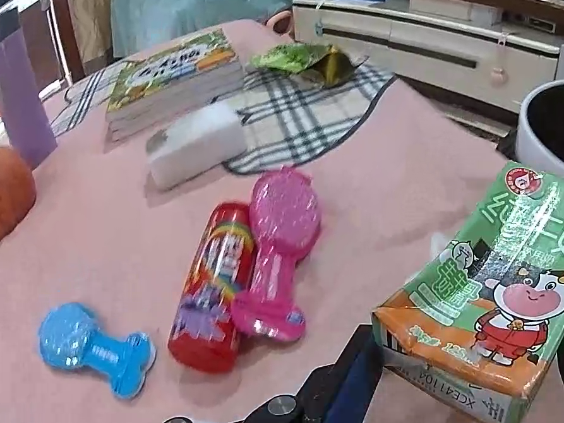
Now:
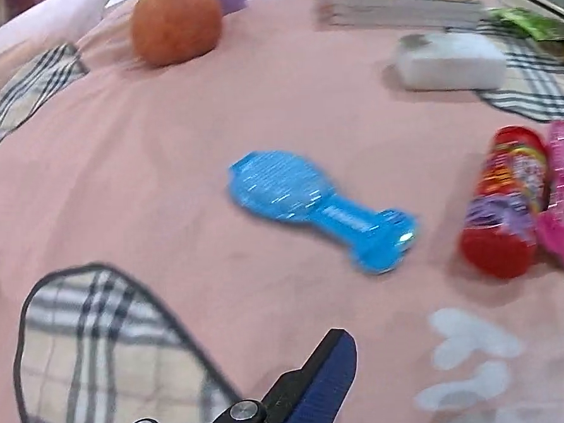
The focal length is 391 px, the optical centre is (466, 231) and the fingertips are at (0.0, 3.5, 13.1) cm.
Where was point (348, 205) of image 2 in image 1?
[106, 340]
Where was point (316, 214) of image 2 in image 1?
[88, 356]
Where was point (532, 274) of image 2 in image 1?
[248, 361]
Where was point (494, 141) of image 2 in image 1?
[207, 227]
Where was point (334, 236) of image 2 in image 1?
[100, 372]
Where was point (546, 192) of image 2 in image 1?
[246, 269]
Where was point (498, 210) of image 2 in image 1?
[186, 314]
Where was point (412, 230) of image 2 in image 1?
[151, 347]
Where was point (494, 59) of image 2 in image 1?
[226, 125]
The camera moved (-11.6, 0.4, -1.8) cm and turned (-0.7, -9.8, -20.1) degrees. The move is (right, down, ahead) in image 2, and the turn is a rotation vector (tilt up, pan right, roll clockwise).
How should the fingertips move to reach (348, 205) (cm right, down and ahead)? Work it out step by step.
In image 1: (106, 340)
Lens distortion: too large to triangulate
Estimated depth ≈ 18.1 cm
Right of the camera ≈ -5.7 cm
Down from the camera ≈ -1.3 cm
Offset = (right, down, depth) - fingertips = (-5.7, -1.3, 18.1) - (0.0, 3.5, 13.1) = (-5.7, -4.8, 5.0) cm
Is that point where the fingertips would close? no
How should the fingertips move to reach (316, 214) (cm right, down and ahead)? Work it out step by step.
In image 1: (88, 356)
Lens distortion: too large to triangulate
Estimated depth ≈ 17.4 cm
Right of the camera ≈ -7.0 cm
Down from the camera ≈ -0.8 cm
Offset = (right, down, depth) - fingertips = (-7.0, -0.8, 17.4) - (0.0, 3.5, 13.1) = (-7.0, -4.3, 4.3) cm
Is that point where the fingertips would close? no
